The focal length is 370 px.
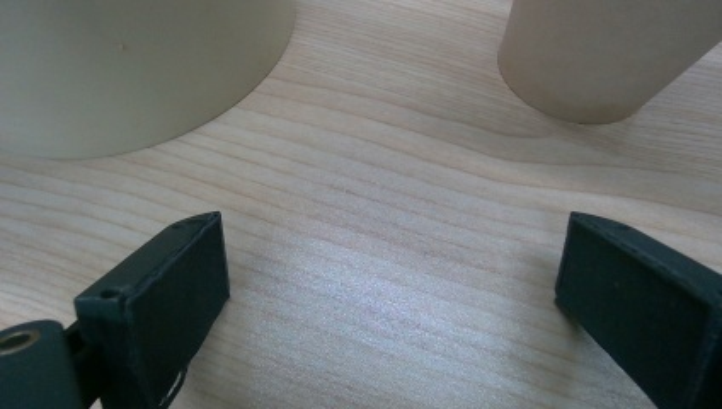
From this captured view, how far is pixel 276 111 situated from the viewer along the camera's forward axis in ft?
0.421

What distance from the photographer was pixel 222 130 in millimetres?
125

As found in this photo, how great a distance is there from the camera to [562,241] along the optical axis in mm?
107

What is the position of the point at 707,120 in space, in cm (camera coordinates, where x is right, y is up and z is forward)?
(11.9, 2.9, 12.6)

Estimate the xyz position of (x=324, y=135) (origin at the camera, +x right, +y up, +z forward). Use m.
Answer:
(-0.012, 0.023, 0.124)

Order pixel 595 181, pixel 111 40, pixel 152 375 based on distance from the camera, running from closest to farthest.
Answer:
pixel 152 375 < pixel 111 40 < pixel 595 181

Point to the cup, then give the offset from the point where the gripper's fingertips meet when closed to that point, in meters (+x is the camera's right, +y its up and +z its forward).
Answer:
(595, 60), offset (0.056, 0.046, -0.011)

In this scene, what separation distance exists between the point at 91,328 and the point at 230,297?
4.7 centimetres

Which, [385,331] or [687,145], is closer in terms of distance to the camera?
[385,331]

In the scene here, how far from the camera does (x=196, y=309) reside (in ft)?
0.237

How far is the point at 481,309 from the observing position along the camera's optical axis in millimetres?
98

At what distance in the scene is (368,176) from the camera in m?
0.117

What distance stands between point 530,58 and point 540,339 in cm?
8.4

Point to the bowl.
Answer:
(128, 69)

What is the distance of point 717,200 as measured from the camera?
0.368ft

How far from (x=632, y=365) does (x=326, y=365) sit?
6.5 centimetres

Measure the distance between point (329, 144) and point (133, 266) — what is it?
0.073 metres

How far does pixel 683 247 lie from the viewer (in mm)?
106

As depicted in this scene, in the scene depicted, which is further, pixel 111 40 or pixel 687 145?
pixel 687 145
